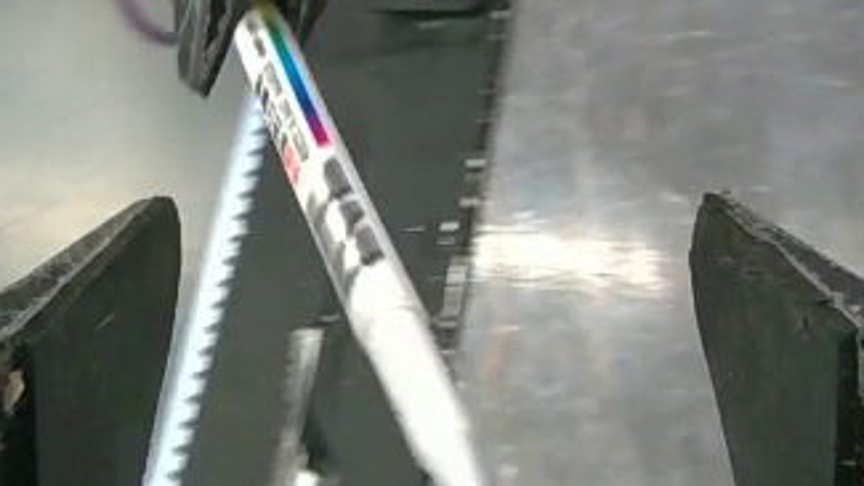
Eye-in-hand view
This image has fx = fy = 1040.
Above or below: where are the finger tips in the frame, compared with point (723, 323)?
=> above
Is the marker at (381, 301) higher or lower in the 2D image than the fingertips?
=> lower
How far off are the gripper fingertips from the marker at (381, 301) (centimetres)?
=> 1.5 centimetres
